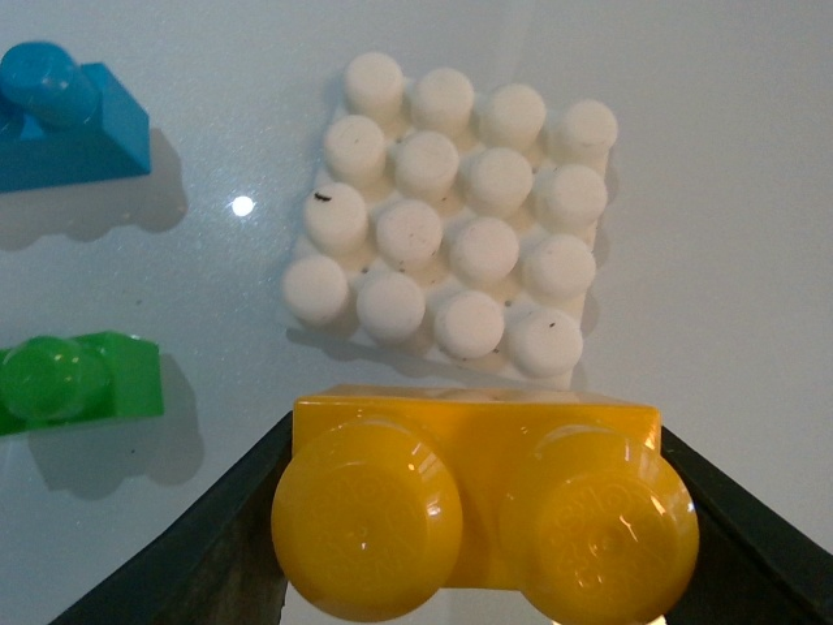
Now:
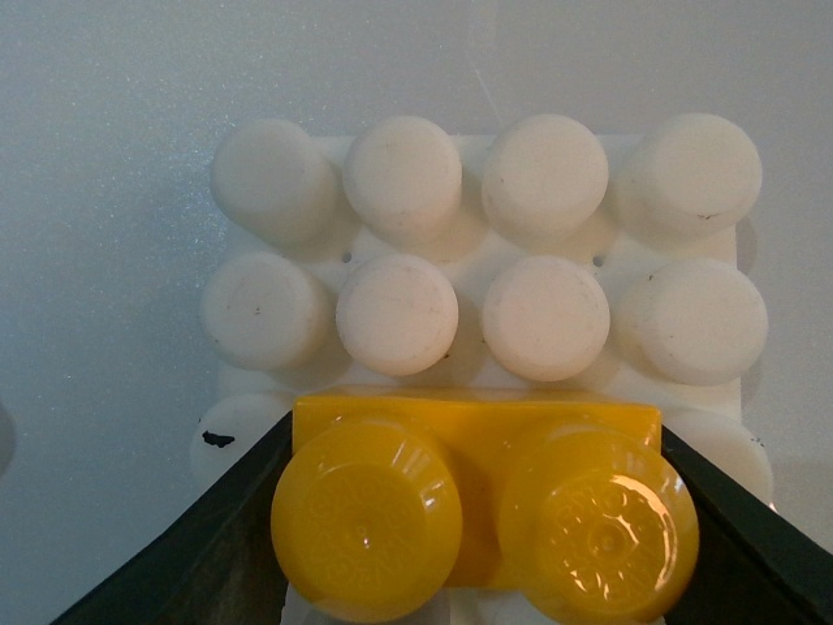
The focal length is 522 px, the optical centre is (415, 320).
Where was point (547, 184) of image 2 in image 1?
[514, 117]
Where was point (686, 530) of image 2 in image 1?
on the gripper
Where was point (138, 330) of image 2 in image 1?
[263, 163]
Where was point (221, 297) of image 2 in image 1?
[337, 135]
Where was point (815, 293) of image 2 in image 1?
[645, 221]
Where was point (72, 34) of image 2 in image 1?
out of view
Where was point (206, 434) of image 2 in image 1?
[315, 198]
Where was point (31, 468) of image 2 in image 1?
[178, 227]
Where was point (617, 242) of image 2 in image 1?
[545, 164]
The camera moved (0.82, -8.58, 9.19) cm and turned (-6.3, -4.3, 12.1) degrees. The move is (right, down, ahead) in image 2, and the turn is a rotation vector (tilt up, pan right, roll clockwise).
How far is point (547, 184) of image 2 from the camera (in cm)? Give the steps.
Same point in image 1: (514, 117)
Lens distortion: small
Corrected for the turn = (514, 117) rotated by (6.3, 4.3, -12.1) degrees = (507, 22)
Parallax in y = 22 - 184 = -162 px
Pixels from centre = 22 - 320 = -298 px
Depth = (focal length * move down - pixels from centre * move ahead) / parallax = (522 * (-8.58) - (-298) * 9.19) / (-162) = (-4478.76 - (-2738.62)) / (-162) = -1740.14 / (-162) = 10.7 cm
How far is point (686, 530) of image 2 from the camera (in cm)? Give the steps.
Same point in image 1: it moves with the camera, so can't triangulate
Estimated depth: about 6.6 cm
